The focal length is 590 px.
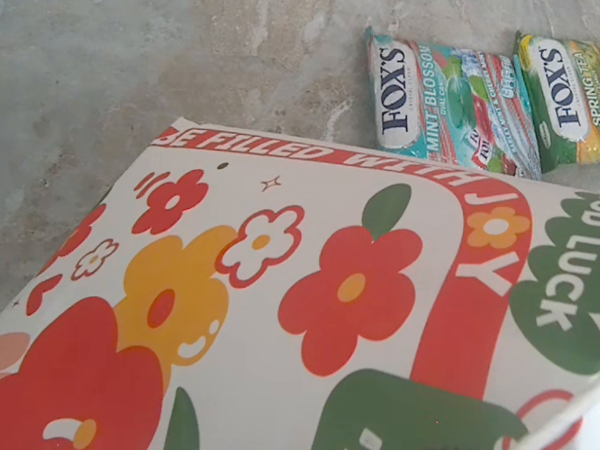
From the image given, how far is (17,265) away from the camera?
1.295 feet

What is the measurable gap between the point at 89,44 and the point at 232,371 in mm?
365

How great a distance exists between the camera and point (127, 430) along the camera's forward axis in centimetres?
16.0

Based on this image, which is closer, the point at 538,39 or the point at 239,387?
the point at 239,387

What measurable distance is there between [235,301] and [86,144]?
29.8 cm

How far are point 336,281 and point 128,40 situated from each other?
367mm

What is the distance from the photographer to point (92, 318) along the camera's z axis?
0.613 feet

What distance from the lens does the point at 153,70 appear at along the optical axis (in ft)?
1.49

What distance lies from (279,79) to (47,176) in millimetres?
163

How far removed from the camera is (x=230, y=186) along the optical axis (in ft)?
0.63

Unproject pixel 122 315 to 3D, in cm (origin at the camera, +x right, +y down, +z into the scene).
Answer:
(-4.5, 2.1, 18.2)

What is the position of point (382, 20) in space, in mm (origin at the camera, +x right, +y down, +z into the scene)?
(72, -170, 507)

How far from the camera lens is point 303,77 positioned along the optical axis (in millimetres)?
472

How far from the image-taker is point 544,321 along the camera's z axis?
110 mm

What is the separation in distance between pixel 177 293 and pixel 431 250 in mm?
73

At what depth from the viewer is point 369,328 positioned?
0.13 meters

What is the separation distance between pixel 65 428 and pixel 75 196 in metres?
0.26

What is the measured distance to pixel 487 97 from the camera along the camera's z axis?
1.607 ft

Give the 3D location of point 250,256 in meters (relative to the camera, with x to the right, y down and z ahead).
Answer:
(-0.011, 0.007, 0.169)
